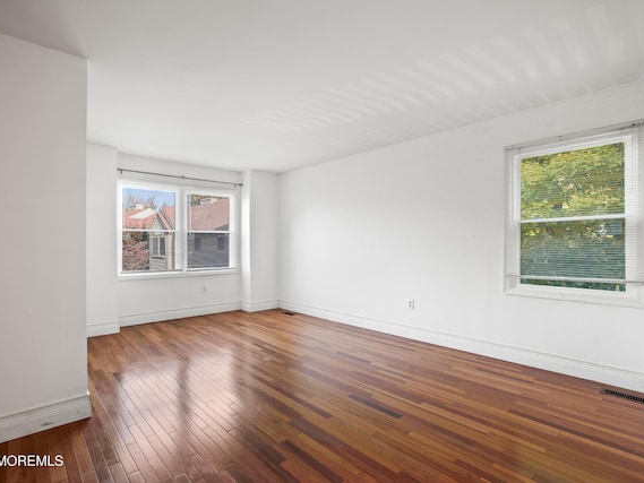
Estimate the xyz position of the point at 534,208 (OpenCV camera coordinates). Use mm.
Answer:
(2223, -343, 3540)

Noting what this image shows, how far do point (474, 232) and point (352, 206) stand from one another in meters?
1.93

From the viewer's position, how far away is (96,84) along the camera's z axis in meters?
2.80

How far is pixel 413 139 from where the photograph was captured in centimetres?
443

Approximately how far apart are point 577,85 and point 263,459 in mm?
3841

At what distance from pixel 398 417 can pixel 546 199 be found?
265 cm

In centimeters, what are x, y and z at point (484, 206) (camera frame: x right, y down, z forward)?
(182, -39, 376)

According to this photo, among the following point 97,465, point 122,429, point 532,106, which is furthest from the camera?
point 532,106

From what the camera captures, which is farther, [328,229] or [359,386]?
[328,229]

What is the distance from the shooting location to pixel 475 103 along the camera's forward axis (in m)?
3.32

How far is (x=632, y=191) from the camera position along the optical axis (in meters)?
2.97

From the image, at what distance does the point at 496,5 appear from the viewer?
198 cm

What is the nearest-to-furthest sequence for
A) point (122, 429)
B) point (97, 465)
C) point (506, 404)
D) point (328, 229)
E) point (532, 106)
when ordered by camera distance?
point (97, 465), point (122, 429), point (506, 404), point (532, 106), point (328, 229)

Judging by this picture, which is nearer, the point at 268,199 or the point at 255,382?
the point at 255,382

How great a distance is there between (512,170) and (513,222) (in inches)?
22.2

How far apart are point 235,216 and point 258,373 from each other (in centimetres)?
376

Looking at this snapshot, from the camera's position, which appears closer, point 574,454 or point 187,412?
point 574,454

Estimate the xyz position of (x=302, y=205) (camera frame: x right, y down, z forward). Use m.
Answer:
(-0.36, -0.67, 6.10)

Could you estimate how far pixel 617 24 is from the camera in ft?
7.10

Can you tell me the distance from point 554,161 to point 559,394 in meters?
2.20

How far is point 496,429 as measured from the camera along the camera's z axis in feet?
7.57

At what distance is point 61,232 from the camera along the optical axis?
2329 millimetres

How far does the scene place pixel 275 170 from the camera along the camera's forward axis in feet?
20.6
